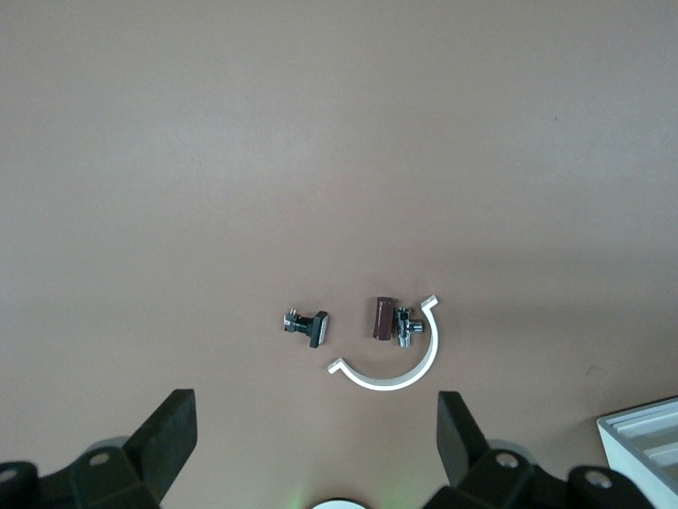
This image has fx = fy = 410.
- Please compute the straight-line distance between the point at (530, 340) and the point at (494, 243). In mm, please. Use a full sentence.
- The actual distance between the point at (530, 340) and the point at (494, 243) is close to 163 mm.
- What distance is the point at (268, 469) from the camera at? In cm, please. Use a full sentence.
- The camera is separated from the point at (268, 469) by 68.3 cm.
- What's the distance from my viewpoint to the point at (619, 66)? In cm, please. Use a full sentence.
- The point at (619, 66) lies at roughly 55.8 cm from the camera.
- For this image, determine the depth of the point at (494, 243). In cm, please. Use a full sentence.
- Seen from the camera, the point at (494, 243) lies at a depth of 60.6 cm.
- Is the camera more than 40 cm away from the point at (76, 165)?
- Yes
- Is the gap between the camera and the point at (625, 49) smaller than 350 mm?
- No
